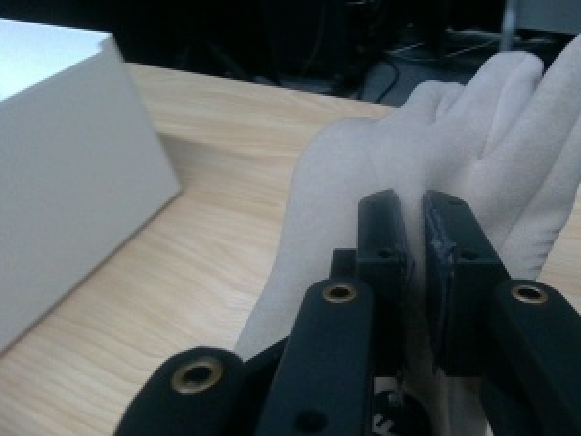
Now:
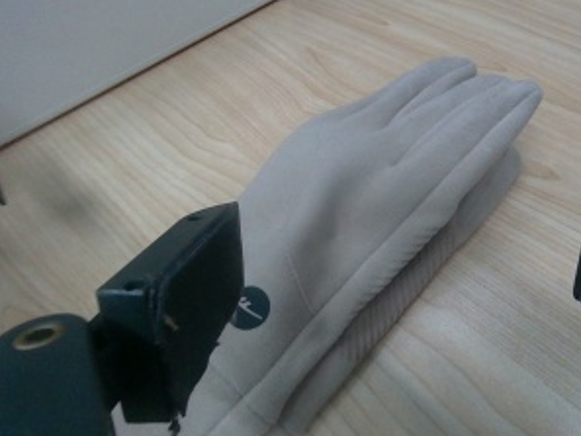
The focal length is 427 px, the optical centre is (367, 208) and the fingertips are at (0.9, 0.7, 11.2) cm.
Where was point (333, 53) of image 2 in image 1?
[239, 243]
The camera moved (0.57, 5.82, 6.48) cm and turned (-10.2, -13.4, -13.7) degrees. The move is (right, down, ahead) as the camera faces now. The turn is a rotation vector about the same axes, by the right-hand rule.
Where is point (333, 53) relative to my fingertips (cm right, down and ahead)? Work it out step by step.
In image 1: (239, 243)
Lens distortion: small
With the camera's turn undone = (239, 243) rotated by (10.2, 13.4, 13.7) degrees = (346, 149)
Parallax in y = 149 − 53 = 96 px
Pixels from centre = 149 − 208 = -59 px
Depth = (focal length × move down − pixels from centre × move ahead) / parallax = (427 × 5.82 − (-59) × 6.48) / 96 = (2485.14 − (-382.32)) / 96 = 2867.46 / 96 = 29.9 cm
Right of the camera = (x − centre x) × depth / focal length = (333 − 367) × 29.9 / 427 = -2.4 cm
Down from the camera = (y − centre y) × depth / focal length = (53 − 208) × 29.9 / 427 = -10.9 cm
From the fingertips = (right, down, depth) − fingertips = (-2.4, -10.9, 29.9) − (0.9, 0.7, 11.2) = (-3.3, -11.6, 18.7) cm
Between the fingers? no
